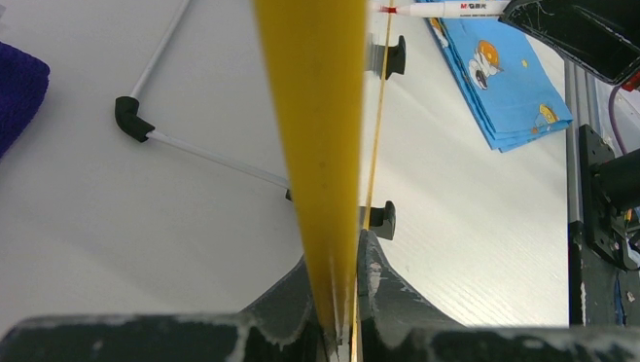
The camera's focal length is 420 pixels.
Input: Looking at this photo, is the surface at (151, 0) or the surface at (615, 229) farther from where the picture was taken?
[A] the surface at (615, 229)
[B] the surface at (151, 0)
Output: [A]
Input: Looking at this photo, is the surface at (556, 254) or the surface at (216, 213) farther from where the picture was taken?
[A] the surface at (216, 213)
[B] the surface at (556, 254)
Output: [B]
Input: Give the depth of the surface at (280, 238) relative to the camera.
[A] 12.9 cm
[B] 24.8 cm
[C] 6.7 cm
[D] 47.8 cm
Output: [B]
Input: What depth would a depth sensor at the camera report for the surface at (271, 214)?
[A] 17.8 cm
[B] 12.5 cm
[C] 25.2 cm
[D] 8.8 cm
Output: [C]
Input: Now find how far the surface at (211, 163) is from the surface at (556, 254).
[A] 34.2 cm
[B] 21.3 cm
Output: [A]
Input: Work out how far the surface at (271, 214) is from the surface at (151, 0).
[A] 15.3 cm
[B] 23.1 cm
Output: [A]
